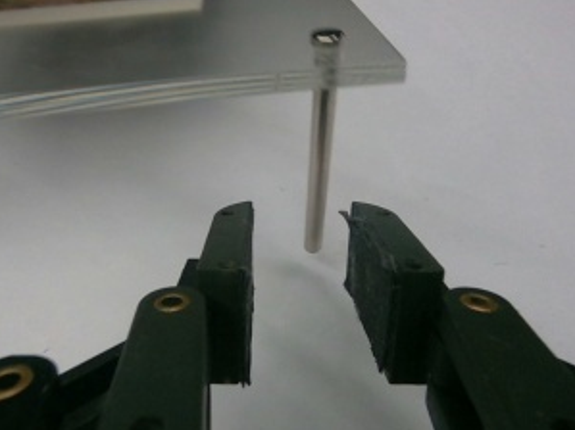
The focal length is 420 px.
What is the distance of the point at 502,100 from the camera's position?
20.1 centimetres

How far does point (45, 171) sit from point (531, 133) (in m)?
0.218

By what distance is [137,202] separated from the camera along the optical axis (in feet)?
0.563

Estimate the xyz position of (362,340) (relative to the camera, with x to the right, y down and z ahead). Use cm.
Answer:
(2.4, 4.0, 13.4)

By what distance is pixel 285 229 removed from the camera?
16.1 cm

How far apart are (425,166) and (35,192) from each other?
169 mm

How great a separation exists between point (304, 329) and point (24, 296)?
0.102 metres

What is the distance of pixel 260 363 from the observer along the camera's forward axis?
0.130 metres

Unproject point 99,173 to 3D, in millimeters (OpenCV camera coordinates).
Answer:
(-84, -19, 183)

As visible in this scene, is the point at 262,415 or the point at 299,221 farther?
the point at 299,221

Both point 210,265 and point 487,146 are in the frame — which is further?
point 487,146

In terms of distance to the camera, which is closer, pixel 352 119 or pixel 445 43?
pixel 352 119

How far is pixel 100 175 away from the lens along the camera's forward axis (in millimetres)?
181

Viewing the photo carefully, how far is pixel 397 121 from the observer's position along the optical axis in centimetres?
19.5

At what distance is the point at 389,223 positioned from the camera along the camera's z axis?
92mm

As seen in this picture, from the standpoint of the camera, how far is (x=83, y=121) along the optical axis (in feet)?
0.672
